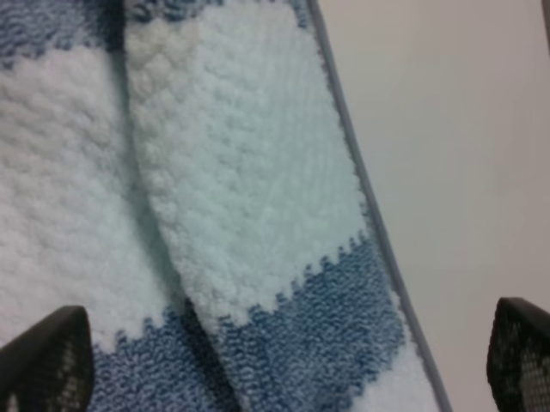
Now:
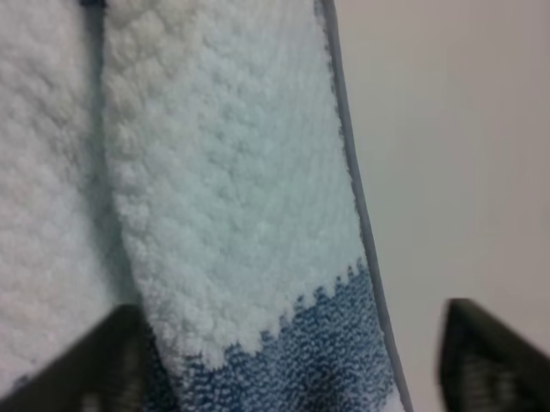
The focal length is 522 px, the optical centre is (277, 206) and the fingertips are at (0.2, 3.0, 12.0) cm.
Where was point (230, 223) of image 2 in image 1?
[242, 210]
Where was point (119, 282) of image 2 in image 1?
[161, 266]
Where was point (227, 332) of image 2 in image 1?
[248, 296]
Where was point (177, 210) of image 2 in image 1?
[198, 204]
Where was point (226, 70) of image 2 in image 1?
[225, 89]
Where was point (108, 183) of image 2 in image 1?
[144, 188]
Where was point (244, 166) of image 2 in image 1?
[248, 164]
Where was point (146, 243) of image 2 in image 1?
[177, 232]
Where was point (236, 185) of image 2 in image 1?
[244, 179]
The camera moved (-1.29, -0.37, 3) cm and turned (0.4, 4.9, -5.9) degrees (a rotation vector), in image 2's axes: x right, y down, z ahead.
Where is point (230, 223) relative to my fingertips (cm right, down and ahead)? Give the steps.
In image 1: (242, 210)
Lens distortion: small
Without the rotation = (242, 210) rotated by (-0.4, -4.9, 5.9) degrees = (196, 208)
Shift in x = 196 - 230 = -34 px
Pixels from centre = 196 - 277 = -81 px
Depth = (focal length * move right - pixels from centre * move ahead) / shift = (522 * (-1.29) - (-81) * 3) / (-34) = (-673.38 - (-243)) / (-34) = -430.38 / (-34) = 12.7 cm
Right of the camera = (x - centre x) * depth / focal length = (230 - 277) * 12.7 / 522 = -1.1 cm
Down from the camera = (y - centre y) * depth / focal length = (223 - 206) * 12.7 / 522 = 0.4 cm
Offset = (right, down, depth) - fingertips = (-1.1, 0.4, 12.7) - (0.2, 3.0, 12.0) = (-1.3, -2.6, 0.7) cm
Between the fingers? no
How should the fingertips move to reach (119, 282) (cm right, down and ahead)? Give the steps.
In image 1: (161, 266)
Lens distortion: small
Without the rotation = (161, 266) rotated by (-0.4, -4.9, 5.9) degrees = (107, 256)
Shift in y = 256 - 282 = -26 px
Pixels from centre = 256 - 206 = 50 px
Depth = (focal length * move down - pixels from centre * move ahead) / shift = (522 * (-0.37) - 50 * 3) / (-26) = (-193.14 - 150) / (-26) = -343.14 / (-26) = 13.2 cm
Right of the camera = (x - centre x) * depth / focal length = (119 - 277) * 13.2 / 522 = -4.0 cm
Down from the camera = (y - centre y) * depth / focal length = (282 - 206) * 13.2 / 522 = 1.9 cm
Offset = (right, down, depth) - fingertips = (-4.0, 1.9, 13.2) - (0.2, 3.0, 12.0) = (-4.2, -1.1, 1.2) cm
Between the fingers? no
